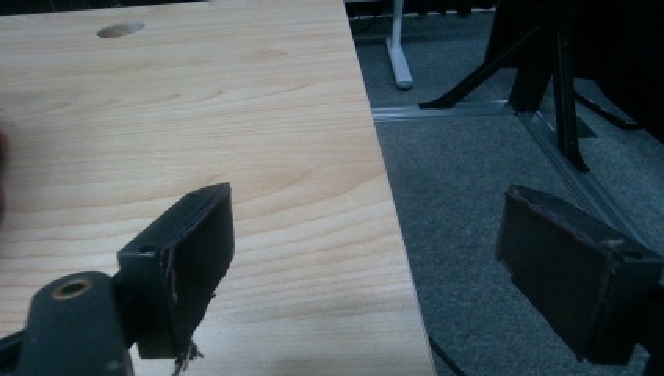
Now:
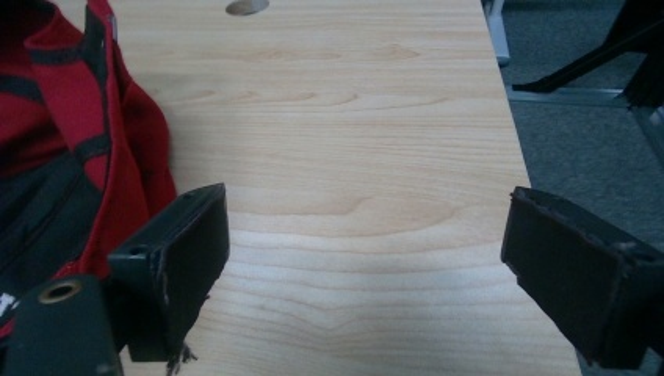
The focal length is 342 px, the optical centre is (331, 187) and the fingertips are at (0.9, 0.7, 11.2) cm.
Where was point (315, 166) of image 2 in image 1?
[170, 155]
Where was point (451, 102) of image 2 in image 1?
[312, 87]
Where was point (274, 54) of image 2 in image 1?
[143, 65]
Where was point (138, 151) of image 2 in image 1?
out of view
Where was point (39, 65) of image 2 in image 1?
out of view
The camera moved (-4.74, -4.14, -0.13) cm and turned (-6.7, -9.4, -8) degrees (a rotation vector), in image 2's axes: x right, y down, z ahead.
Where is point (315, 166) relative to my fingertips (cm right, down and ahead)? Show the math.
Same point in image 1: (170, 155)
Lens distortion: small
With the camera's turn undone = (170, 155) rotated by (6.7, 9.4, 8) degrees = (240, 100)
Parallax in x = 240 - 315 = -75 px
Pixels from centre = 240 - 331 = -91 px
Depth = (focal length * move right - pixels from centre * move ahead) / parallax = (342 * (-4.74) - (-91) * (-0.13)) / (-75) = (-1621.08 - 11.83) / (-75) = -1632.91 / (-75) = 21.8 cm
Right of the camera = (x - centre x) * depth / focal length = (315 - 331) * 21.8 / 342 = -1.0 cm
Down from the camera = (y - centre y) * depth / focal length = (166 - 187) * 21.8 / 342 = -1.3 cm
From the fingertips = (right, down, depth) - fingertips = (-1.0, -1.3, 21.8) - (0.9, 0.7, 11.2) = (-1.9, -2.0, 10.6) cm
Would closing now pinch that exact spot? no
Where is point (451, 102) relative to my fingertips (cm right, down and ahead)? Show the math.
Same point in image 1: (312, 87)
Lens distortion: small
With the camera's turn undone = (312, 87) rotated by (6.7, 9.4, 8) degrees = (386, 43)
Parallax in x = 386 - 451 = -65 px
Pixels from centre = 386 - 331 = 55 px
Depth = (focal length * move right - pixels from centre * move ahead) / parallax = (342 * (-4.74) - 55 * (-0.13)) / (-65) = (-1621.08 - (-7.15)) / (-65) = -1613.93 / (-65) = 24.8 cm
Right of the camera = (x - centre x) * depth / focal length = (451 - 331) * 24.8 / 342 = 8.7 cm
Down from the camera = (y - centre y) * depth / focal length = (102 - 187) * 24.8 / 342 = -6.2 cm
From the fingertips = (right, down, depth) - fingertips = (8.7, -6.2, 24.8) - (0.9, 0.7, 11.2) = (7.8, -6.9, 13.6) cm
Would closing now pinch that exact spot? no
